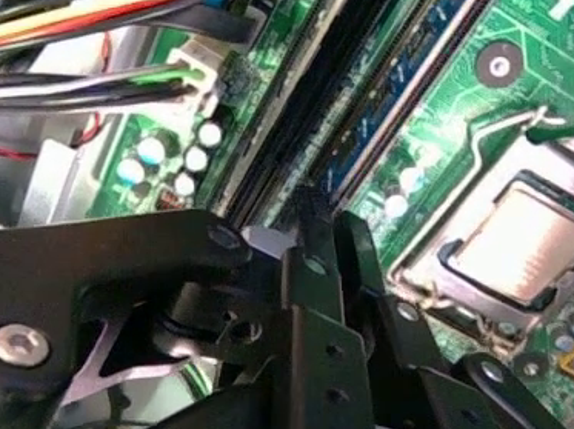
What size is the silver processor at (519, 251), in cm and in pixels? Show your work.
Real size ≈ 3.2 cm
Edges: (489, 288), (560, 205)
Size in the image = √((560 − 489)² + (288 − 205)²) = 109 px
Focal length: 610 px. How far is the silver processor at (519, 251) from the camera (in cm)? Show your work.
Depth = focal length × real size / size in the image = 610 × 3.2 / 109 = 17.9 cm
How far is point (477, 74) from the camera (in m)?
0.157
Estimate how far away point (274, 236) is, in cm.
14.5
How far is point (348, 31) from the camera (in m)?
0.154
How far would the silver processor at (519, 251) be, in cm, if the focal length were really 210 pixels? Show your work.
Depth = focal length × real size / size in the image = 210 × 3.2 / 109 = 6.2 cm
